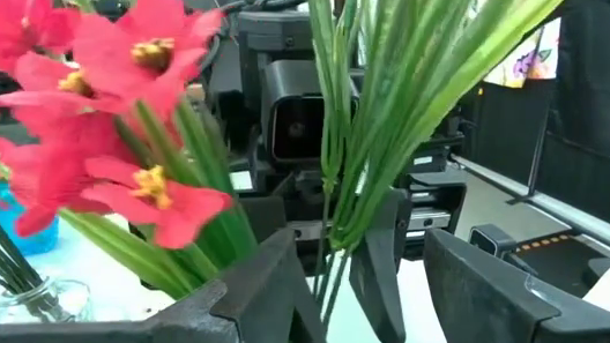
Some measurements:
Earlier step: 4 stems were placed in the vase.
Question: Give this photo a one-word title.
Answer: Bouquet

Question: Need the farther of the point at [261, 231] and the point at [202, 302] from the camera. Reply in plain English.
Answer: The point at [261, 231] is further.

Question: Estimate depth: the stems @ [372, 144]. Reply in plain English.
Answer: The stems @ [372, 144] sits about 0.5 feet away.

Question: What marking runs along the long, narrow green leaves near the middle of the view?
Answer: They have lengthwise streaks in lighter and darker green.

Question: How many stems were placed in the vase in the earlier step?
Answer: 4 stems

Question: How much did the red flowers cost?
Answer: I can't tell what the flowers cost from the photo.

